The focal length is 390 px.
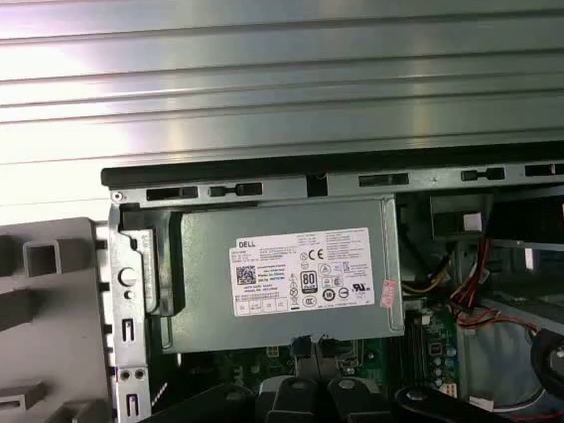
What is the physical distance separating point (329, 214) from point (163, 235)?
0.09 m

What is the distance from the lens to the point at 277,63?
0.38m

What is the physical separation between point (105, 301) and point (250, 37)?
0.29 m

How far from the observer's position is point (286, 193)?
0.21 meters

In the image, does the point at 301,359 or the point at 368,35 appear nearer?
the point at 301,359

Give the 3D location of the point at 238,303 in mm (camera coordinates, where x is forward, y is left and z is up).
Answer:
(214, 23, -50)

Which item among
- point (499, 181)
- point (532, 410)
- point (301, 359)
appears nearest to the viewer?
point (301, 359)

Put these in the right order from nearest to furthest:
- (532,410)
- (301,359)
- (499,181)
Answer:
(301,359), (499,181), (532,410)

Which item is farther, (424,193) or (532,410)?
(532,410)

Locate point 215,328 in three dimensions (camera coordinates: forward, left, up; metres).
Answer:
(0.213, 0.036, -0.064)

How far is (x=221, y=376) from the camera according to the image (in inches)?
13.80

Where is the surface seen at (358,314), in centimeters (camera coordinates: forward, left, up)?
(21.5, -4.3, -5.7)

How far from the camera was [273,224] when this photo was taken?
0.21 m

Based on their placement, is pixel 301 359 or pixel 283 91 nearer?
pixel 301 359

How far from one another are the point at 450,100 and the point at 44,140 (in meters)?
0.39

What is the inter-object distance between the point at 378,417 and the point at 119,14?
412mm

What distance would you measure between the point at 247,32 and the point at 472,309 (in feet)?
1.05

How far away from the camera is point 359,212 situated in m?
0.22

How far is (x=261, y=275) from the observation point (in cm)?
21.5

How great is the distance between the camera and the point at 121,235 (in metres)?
0.20

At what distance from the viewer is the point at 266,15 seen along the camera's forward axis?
0.38 m

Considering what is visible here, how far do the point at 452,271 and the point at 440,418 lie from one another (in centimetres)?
28.4

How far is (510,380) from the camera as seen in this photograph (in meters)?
0.37
